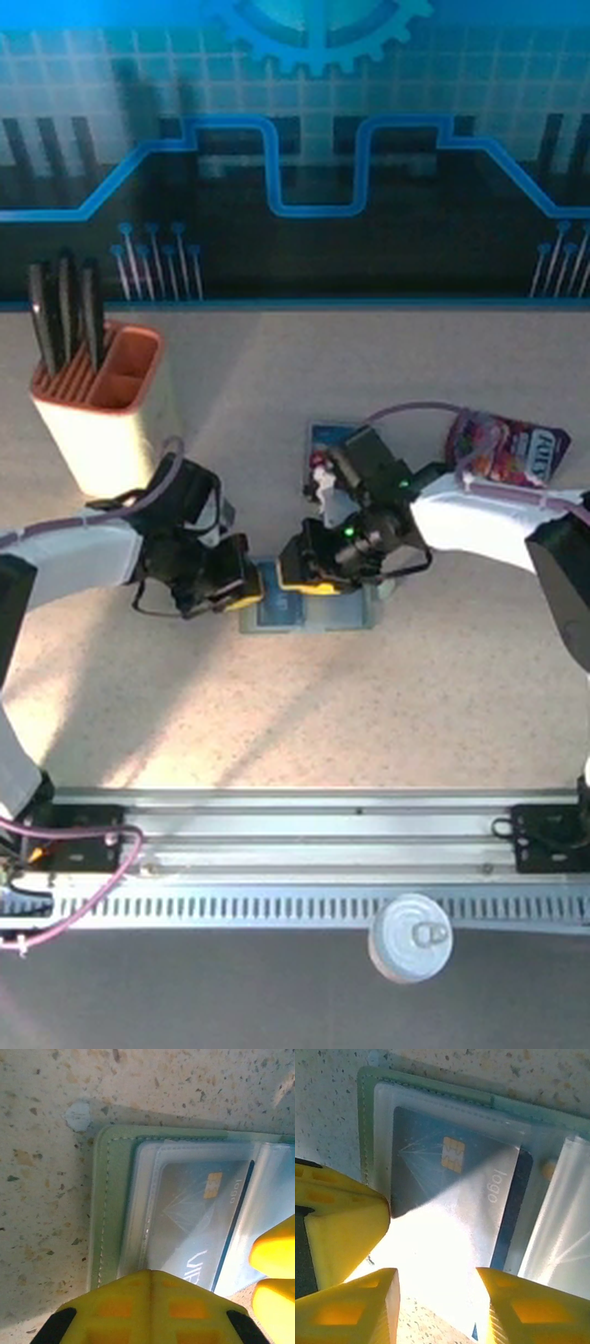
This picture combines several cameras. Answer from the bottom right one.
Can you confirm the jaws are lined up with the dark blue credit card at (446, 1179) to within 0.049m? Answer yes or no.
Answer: Yes
